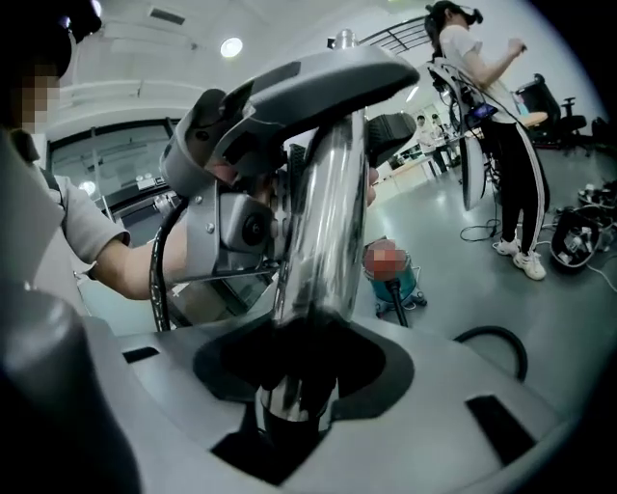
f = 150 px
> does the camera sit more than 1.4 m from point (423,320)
no
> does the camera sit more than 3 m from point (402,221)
no
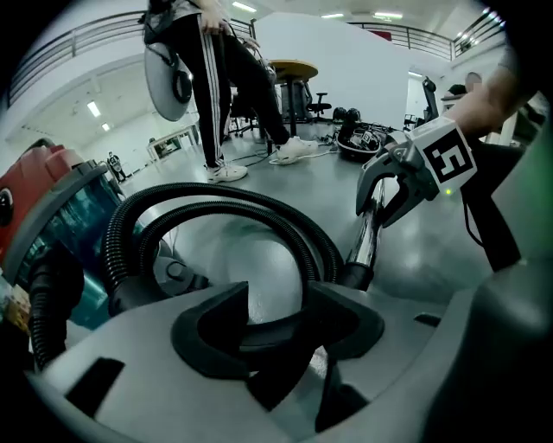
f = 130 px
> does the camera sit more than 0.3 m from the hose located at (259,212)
yes
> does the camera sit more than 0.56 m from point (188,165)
yes
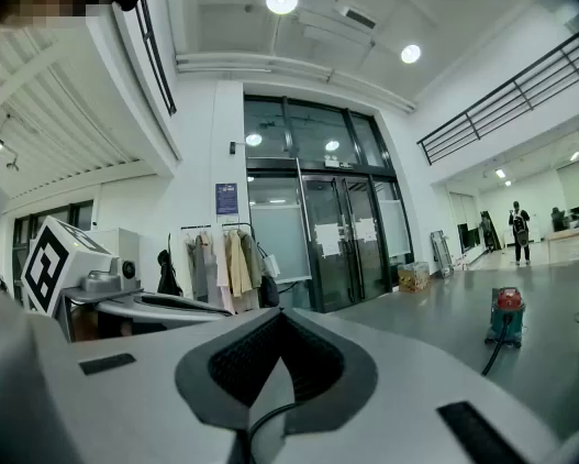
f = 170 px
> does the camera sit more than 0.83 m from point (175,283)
yes
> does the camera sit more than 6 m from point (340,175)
no
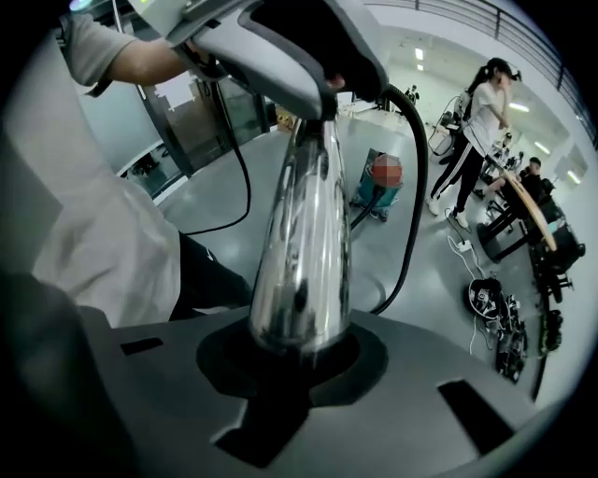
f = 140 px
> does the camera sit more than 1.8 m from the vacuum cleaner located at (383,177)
no
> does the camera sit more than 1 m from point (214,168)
yes
